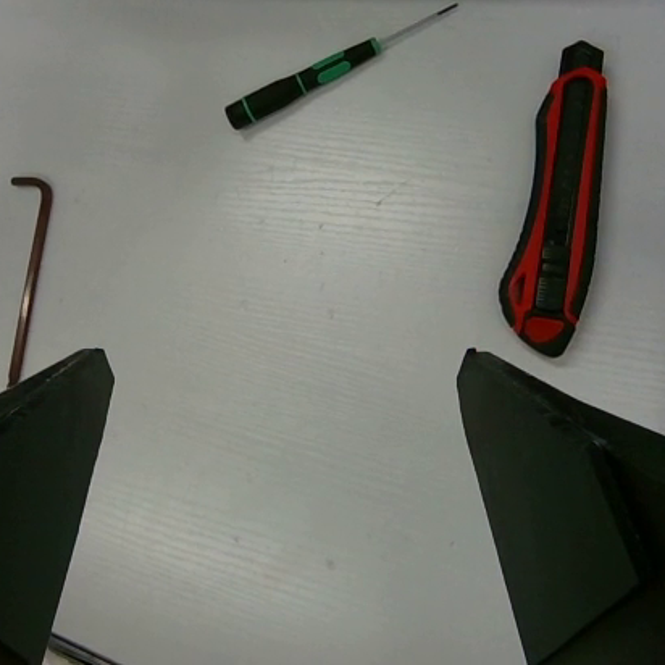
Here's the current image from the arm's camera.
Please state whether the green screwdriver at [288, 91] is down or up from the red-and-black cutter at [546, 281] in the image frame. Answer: up
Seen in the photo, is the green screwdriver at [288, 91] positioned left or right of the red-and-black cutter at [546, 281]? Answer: left
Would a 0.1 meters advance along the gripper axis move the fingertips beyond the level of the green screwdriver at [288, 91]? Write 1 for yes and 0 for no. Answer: 0
